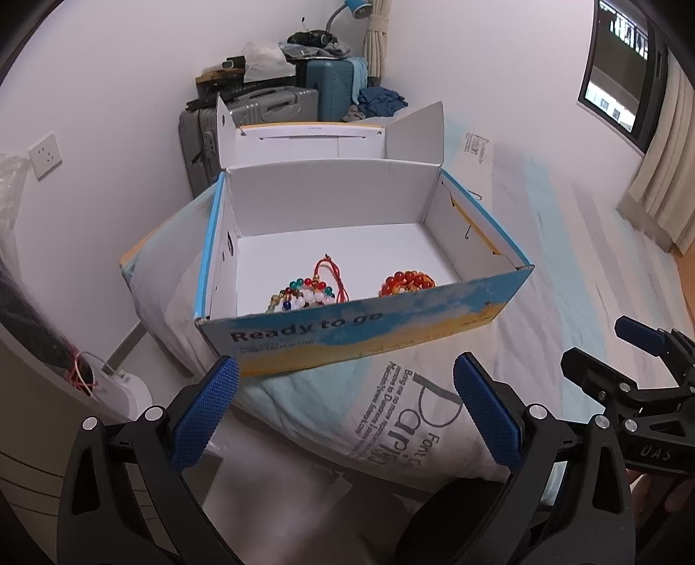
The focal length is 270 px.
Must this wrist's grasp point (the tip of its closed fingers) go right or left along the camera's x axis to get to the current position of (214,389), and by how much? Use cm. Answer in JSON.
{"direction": "left", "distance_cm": 4.7}

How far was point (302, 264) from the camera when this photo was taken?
0.368m

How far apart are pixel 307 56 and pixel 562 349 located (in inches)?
44.66

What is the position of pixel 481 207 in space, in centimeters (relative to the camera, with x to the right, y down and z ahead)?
(18.2, -10.5, 31.4)

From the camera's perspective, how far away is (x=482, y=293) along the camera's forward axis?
0.820ft

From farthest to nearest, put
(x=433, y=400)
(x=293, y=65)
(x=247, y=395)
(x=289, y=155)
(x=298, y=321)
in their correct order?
(x=293, y=65), (x=289, y=155), (x=247, y=395), (x=433, y=400), (x=298, y=321)

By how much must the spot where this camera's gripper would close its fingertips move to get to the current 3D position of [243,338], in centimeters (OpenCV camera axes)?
(-8.0, 0.7, 6.6)

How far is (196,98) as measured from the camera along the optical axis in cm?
60.5

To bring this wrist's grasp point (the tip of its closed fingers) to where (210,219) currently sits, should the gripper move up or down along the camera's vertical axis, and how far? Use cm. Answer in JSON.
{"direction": "up", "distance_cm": 10.0}

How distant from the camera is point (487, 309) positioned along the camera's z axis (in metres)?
0.292

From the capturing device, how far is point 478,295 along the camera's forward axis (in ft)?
0.824

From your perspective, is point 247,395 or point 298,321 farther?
point 247,395

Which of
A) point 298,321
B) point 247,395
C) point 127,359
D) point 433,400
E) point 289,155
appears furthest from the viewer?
point 127,359

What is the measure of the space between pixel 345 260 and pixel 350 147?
32.4 cm

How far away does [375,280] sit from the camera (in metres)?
0.362

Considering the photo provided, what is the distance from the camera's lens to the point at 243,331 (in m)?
0.189

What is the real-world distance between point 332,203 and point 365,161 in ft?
0.270

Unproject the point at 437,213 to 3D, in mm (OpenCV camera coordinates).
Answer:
(155, -122, 420)

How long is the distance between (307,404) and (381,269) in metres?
0.207

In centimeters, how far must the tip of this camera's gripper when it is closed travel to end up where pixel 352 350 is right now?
14.0

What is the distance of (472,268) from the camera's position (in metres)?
0.354

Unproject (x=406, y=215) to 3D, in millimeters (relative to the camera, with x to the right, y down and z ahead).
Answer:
(106, -121, 444)

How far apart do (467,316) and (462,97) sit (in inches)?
47.17

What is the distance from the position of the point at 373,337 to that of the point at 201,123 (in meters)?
0.715

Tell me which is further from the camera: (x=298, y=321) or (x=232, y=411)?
(x=232, y=411)

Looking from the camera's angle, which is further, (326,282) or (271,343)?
(326,282)

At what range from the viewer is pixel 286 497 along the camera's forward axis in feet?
1.859
